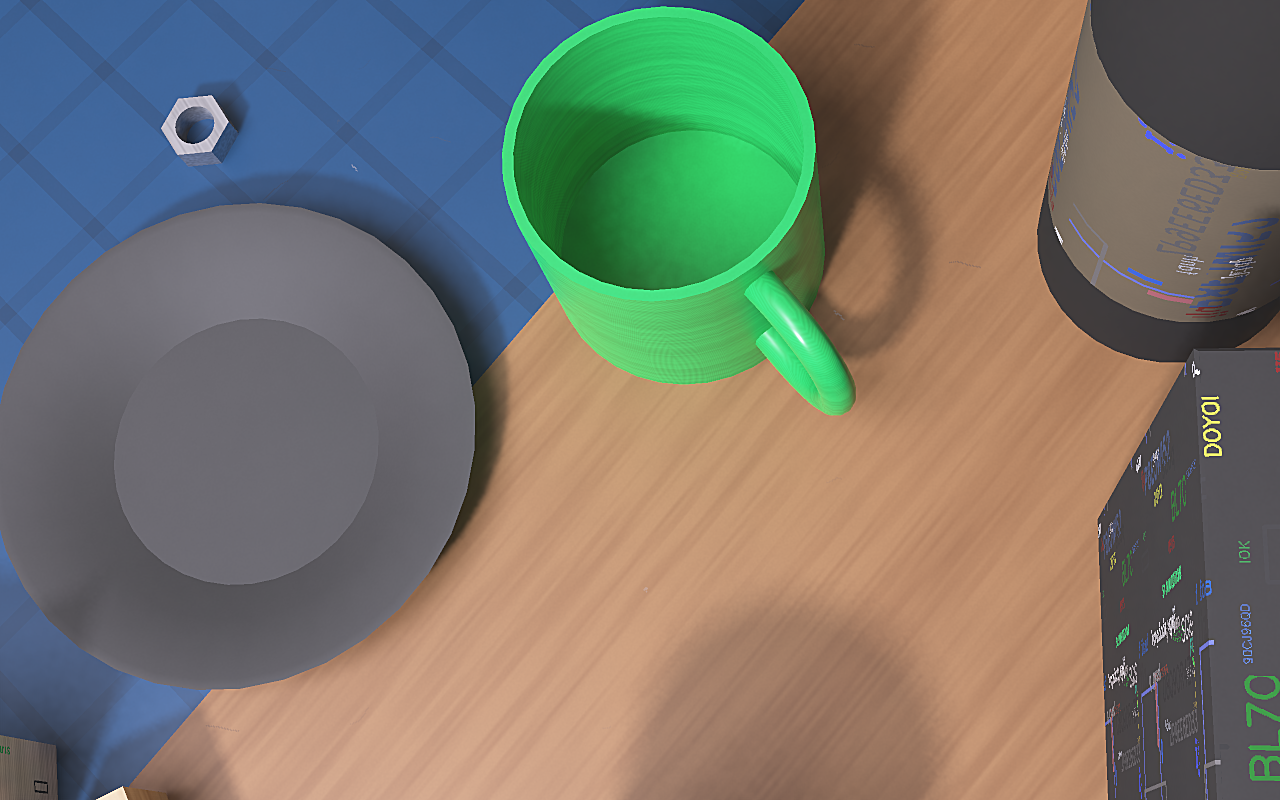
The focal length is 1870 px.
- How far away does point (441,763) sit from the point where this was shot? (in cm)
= 54.1
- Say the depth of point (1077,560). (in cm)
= 53.3
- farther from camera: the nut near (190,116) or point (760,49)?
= nut near (190,116)
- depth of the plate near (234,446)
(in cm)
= 56.9
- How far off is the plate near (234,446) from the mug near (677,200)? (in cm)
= 15.4
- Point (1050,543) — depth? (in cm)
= 53.5
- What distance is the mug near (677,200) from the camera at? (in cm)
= 57.1
